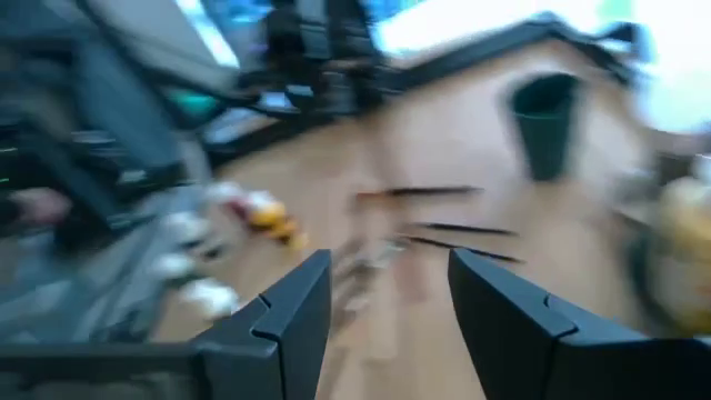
fingertip-to-yellow bottle at (680,256) lateral offset = Right by 17.9 centimetres
the yellow bottle at (680,256) forward distance from tips along the gripper's axis = 9.3 centimetres
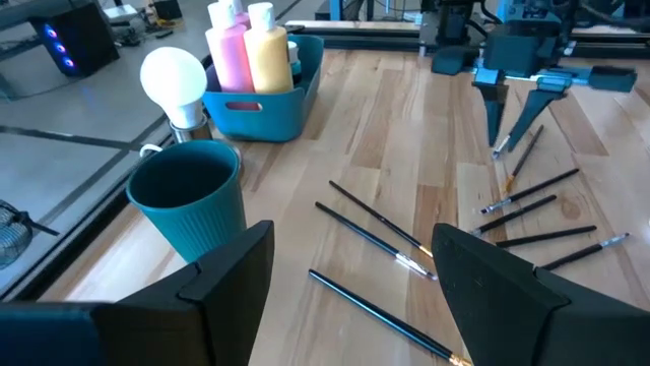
fingertip-to-yellow bottle at (265,37) lateral offset = Left by 8.0 centimetres
the pink bottle at (224,36) forward distance from tips along the gripper's axis = 31.7 centimetres
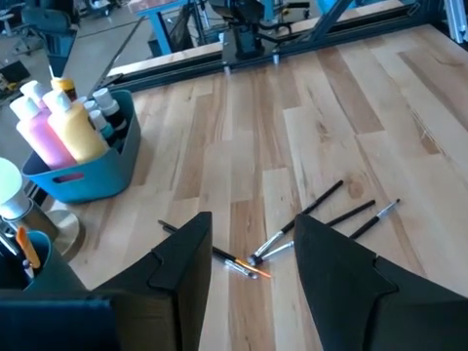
fingertip-to-yellow paint bottle at (69,122) lateral offset = Left by 21.3 centimetres
the yellow paint bottle at (69,122) forward distance from tips along the gripper's axis = 30.7 centimetres
